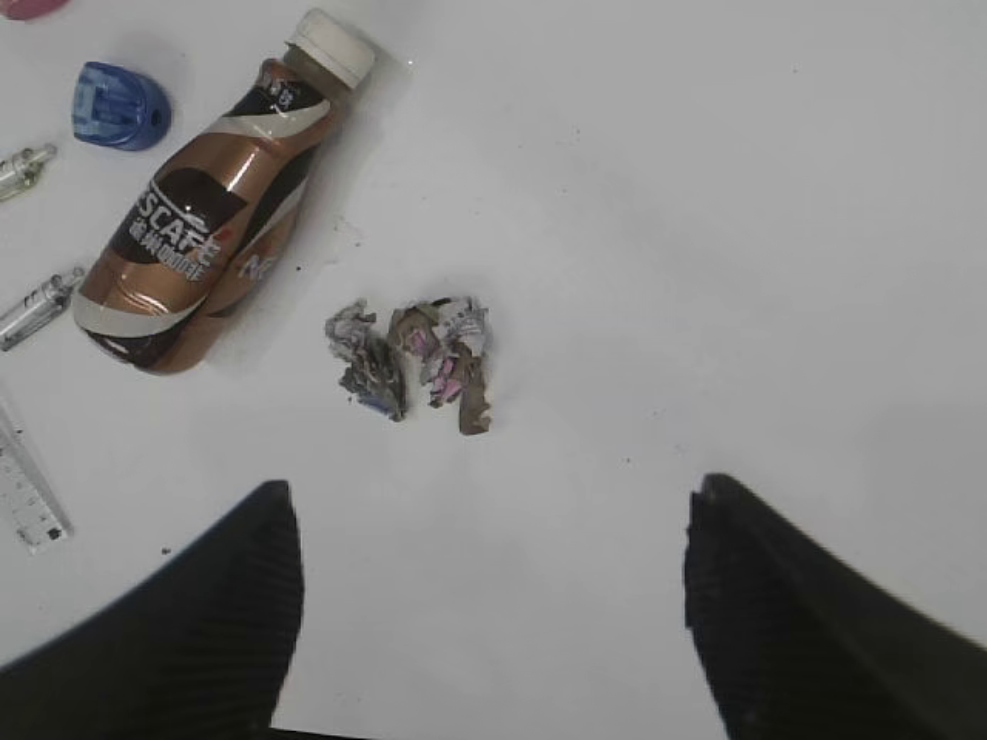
Turned upside down, would this picture show the blue sharpener on the gripper's left?
[a] no
[b] yes
Answer:
[a]
Taking min over x of the image's centre point and the blue sharpener, which would be picked, the object or the centre?
[a] the centre
[b] the object
Answer:
[b]
The coffee bottle @ (216,232) would fall on which page of a book spread, right or left, if the image is printed as-is?
[a] left
[b] right
Answer:
[a]
If the photo is rotated 90 degrees clockwise, which ends up farther left: the blue sharpener or the coffee bottle @ (216,232)?
[a] the coffee bottle
[b] the blue sharpener
Answer:
[a]
After a top-bottom mirror of this image, would the coffee bottle @ (216,232) sit in the left or right half?
[a] right
[b] left
Answer:
[b]
